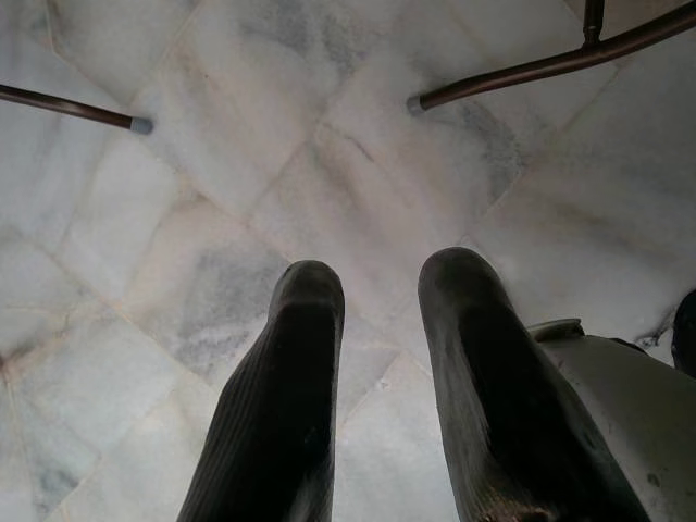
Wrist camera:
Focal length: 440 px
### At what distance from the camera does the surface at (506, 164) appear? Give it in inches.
The camera is 26 in from the surface at (506, 164).

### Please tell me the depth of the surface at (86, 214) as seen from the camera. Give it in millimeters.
Around 778 mm.

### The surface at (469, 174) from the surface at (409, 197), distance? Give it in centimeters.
I'd say 9 cm.

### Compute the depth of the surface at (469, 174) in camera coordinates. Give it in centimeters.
66 cm.

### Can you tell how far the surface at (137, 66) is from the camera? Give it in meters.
Maybe 0.75 m.

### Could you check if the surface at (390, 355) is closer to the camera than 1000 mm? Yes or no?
Yes

